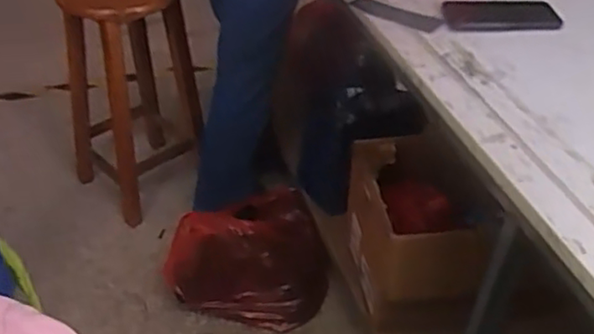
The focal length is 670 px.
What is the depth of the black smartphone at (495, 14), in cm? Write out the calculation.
Edge pixels: (442, 16), (559, 16)
Physical size across the line of sight ≈ 18.0 cm
Apparent size = 559 - 442 = 117 px
Depth = focal length × physical size / apparent size = 670 × 18.0 / 117 = 103.1 cm
